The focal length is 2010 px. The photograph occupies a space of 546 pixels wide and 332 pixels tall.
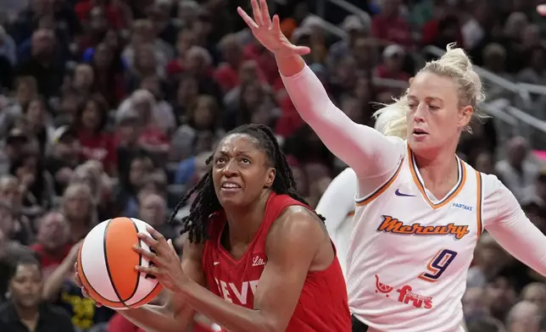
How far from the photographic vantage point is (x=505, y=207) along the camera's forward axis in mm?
7957

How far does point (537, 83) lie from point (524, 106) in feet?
4.57

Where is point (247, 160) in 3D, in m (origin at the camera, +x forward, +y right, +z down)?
(7.03, -0.09, -0.02)

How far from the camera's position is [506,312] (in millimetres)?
14164

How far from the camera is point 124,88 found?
64.6 feet

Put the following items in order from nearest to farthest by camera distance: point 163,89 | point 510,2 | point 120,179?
1. point 120,179
2. point 163,89
3. point 510,2

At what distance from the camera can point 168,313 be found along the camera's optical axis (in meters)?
7.45

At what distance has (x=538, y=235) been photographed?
8187 millimetres

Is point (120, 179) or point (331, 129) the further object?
point (120, 179)

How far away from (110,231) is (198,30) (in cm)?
1423

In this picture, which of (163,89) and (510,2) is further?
(510,2)

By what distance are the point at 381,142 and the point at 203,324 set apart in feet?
14.4

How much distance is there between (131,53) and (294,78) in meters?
13.6

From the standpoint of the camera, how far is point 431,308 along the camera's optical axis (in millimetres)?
7566

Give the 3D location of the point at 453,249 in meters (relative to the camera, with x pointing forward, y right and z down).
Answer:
(7.55, 0.68, 0.31)

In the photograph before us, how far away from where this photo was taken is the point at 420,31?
2370cm

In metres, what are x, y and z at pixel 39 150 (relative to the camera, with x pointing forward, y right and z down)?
(16.64, -1.94, -0.13)

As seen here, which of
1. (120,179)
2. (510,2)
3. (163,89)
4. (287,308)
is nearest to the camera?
(287,308)

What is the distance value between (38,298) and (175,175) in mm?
5612

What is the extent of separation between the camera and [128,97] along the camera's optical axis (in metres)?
18.8

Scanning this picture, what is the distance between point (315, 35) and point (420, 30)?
256 cm

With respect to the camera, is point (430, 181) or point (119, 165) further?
point (119, 165)

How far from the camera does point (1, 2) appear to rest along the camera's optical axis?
22359 mm
